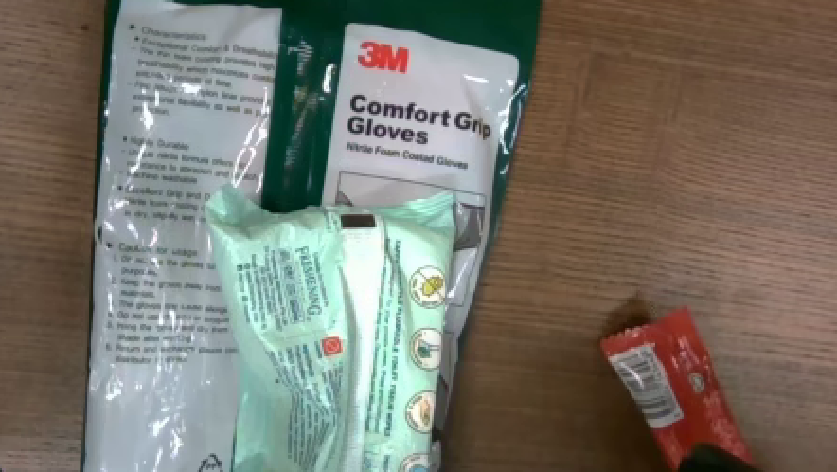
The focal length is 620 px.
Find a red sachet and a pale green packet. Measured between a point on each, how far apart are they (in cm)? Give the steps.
Red sachet: at (654, 351), depth ≈ 22.6 cm
Pale green packet: at (330, 270), depth ≈ 18.0 cm
Gap in the image plane ≈ 12.1 cm
Depth gap = 22.6 - 18.0 = 4.6 cm
Distance = sqrt(gap in the image plane^2 + depth gap^2) = sqrt(12.1^2 + 4.6^2) = 12.9 cm
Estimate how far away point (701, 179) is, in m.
0.233
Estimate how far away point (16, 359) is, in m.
0.211
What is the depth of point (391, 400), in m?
0.185
